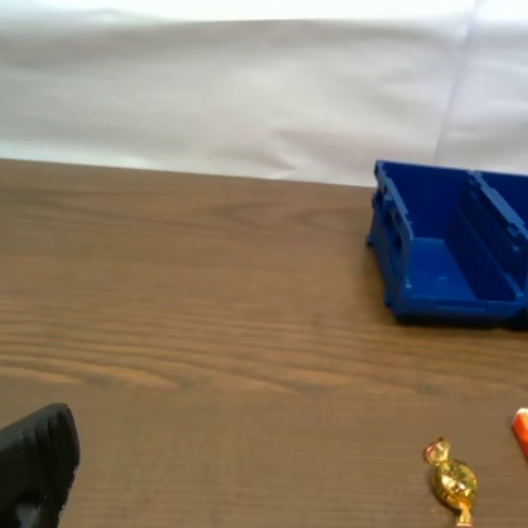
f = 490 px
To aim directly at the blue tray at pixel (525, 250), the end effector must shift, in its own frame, down.
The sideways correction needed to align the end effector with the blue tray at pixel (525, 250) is 15.4cm to the right.
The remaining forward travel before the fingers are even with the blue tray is 27.3cm.
